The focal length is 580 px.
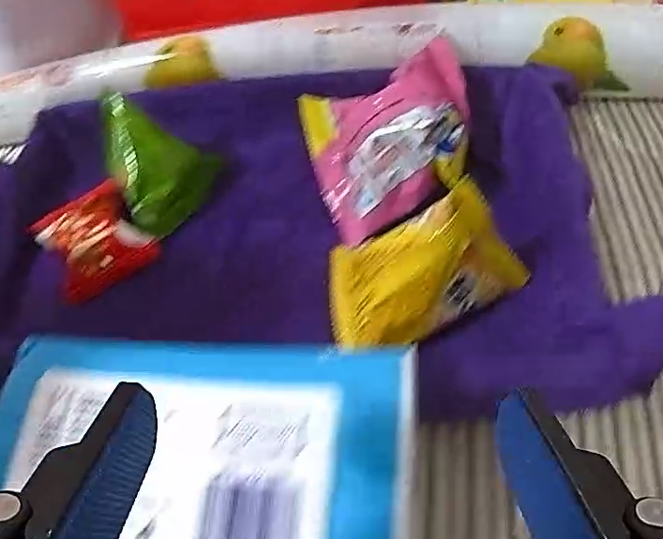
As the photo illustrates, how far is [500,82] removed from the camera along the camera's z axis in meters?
0.317

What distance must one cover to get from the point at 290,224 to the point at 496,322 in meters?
0.123

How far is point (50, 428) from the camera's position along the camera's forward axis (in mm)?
182

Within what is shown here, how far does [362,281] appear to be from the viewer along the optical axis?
24.0 centimetres

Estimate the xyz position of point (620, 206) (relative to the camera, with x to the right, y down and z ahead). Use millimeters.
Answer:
(160, -33, 291)

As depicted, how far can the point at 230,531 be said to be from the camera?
15.5 cm

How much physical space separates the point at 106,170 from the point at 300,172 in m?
0.135

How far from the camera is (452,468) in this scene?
0.216m

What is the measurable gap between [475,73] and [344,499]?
26.2cm

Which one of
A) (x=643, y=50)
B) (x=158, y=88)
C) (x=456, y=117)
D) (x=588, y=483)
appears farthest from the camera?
(x=158, y=88)

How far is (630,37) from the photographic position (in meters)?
0.302

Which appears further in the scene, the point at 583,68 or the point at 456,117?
the point at 583,68

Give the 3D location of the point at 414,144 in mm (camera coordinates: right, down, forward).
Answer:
(39, -59, 266)

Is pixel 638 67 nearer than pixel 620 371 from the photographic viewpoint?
No

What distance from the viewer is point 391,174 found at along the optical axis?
0.275m

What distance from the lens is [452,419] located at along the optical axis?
0.225 m

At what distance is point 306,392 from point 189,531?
5.7cm

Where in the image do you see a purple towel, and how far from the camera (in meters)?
(240,281), 0.286 meters

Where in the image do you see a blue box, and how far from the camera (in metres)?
(240, 450), 0.170 metres
